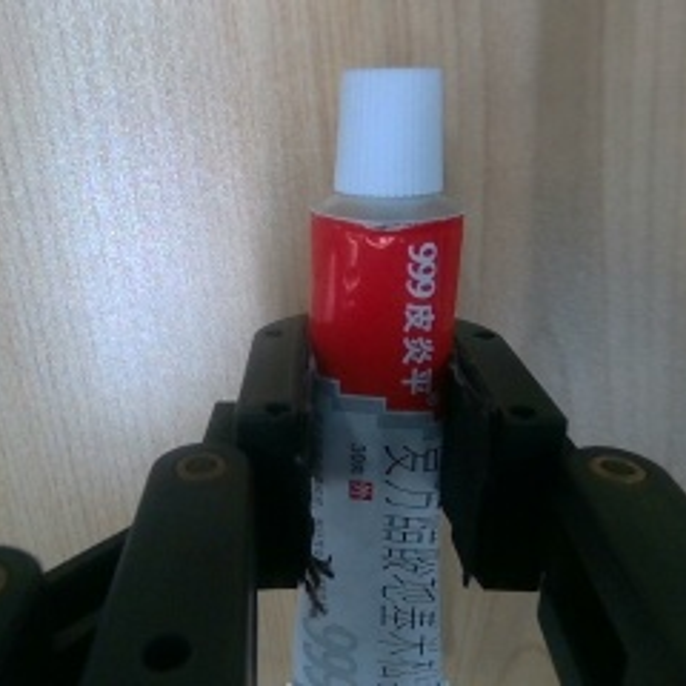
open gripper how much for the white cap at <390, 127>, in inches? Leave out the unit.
0.5
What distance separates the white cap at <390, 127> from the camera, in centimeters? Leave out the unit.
7.8
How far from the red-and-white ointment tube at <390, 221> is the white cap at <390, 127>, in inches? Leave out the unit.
0.5
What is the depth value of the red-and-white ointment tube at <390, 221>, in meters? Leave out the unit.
0.078
